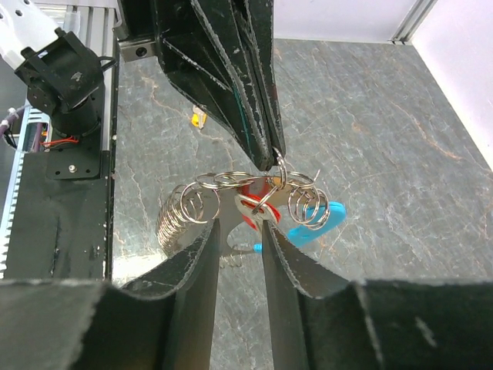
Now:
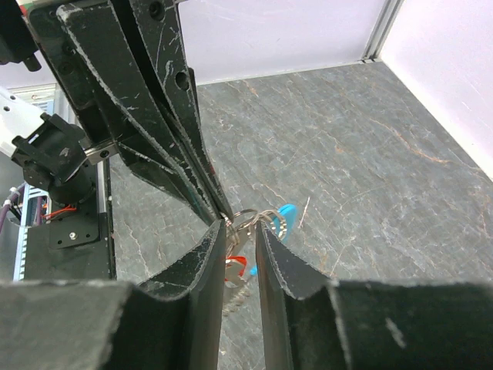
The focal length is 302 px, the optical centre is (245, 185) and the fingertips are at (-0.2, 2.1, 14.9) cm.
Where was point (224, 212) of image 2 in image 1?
[277, 148]
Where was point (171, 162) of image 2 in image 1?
[231, 72]
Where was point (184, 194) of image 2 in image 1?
[229, 119]
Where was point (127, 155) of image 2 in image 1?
[169, 58]
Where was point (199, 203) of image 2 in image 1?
[251, 130]
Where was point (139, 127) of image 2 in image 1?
[203, 16]
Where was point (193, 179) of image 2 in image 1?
[253, 99]
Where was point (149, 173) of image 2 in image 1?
[190, 86]
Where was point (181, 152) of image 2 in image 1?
[245, 62]
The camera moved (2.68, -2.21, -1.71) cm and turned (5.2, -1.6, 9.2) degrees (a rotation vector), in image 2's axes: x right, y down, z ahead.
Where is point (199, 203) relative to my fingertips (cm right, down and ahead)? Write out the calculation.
In image 1: (251, 130)
Lens distortion: small
Corrected for the turn = (251, 130) rotated by (-5.2, 1.6, -9.2) degrees = (253, 157)
Disparity in x = 253 − 199 = 54 px
Pixels from centre = 253 − 245 = 8 px
Depth = (focal length × move right − pixels from centre × move ahead) ÷ disparity = (302 × 2.68 − 8 × (-1.71)) ÷ 54 = (809.36 − (-13.68)) ÷ 54 = 823.04 ÷ 54 = 15.2 cm
Right of the camera = (x − centre x) × depth ÷ focal length = (199 − 245) × 15.2 ÷ 302 = -2.3 cm
Down from the camera = (y − centre y) × depth ÷ focal length = (203 − 185) × 15.2 ÷ 302 = 0.9 cm
Offset = (right, down, depth) − fingertips = (-2.3, 0.9, 15.2) − (-0.2, 2.1, 14.9) = (-2.1, -1.2, 0.3) cm
Between the fingers? maybe
